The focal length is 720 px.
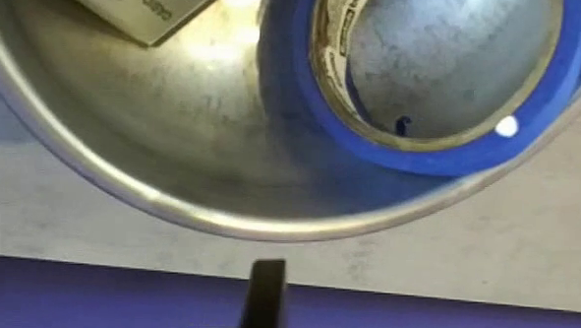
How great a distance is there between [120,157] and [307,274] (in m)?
0.181

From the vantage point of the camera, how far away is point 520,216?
375mm

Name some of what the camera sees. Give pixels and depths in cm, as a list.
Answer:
- tape [565,75]: 20.5 cm

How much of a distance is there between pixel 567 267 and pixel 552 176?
0.077m

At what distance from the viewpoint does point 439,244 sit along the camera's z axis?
0.376 meters

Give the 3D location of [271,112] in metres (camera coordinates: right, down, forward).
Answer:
(-0.007, -0.018, 0.265)

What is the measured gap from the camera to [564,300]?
0.428 meters

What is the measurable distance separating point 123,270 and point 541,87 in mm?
218

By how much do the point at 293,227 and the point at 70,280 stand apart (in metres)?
0.172

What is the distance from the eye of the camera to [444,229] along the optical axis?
1.215ft

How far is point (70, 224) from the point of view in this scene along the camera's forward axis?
0.321 metres

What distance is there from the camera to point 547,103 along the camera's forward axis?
0.673 ft

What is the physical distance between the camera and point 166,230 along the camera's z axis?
0.334 metres

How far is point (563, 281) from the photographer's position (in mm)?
416

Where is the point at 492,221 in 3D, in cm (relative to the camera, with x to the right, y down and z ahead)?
(10.6, 3.0, 37.3)
